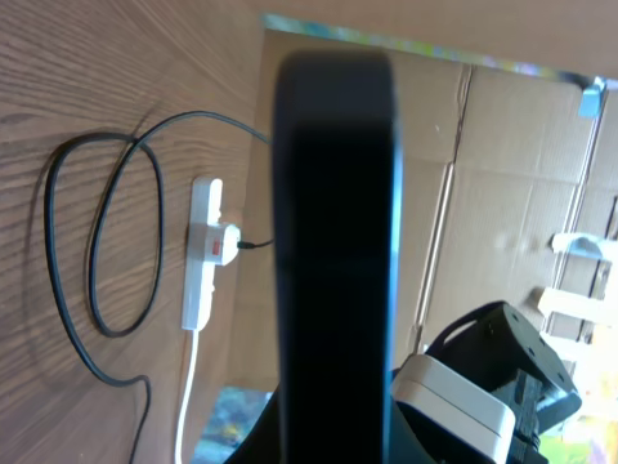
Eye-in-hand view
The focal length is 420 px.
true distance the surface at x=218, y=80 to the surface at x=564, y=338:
95.9 centimetres
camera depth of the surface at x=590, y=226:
91.2 centimetres
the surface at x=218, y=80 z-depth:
58.5 centimetres
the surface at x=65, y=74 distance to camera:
26.0 centimetres
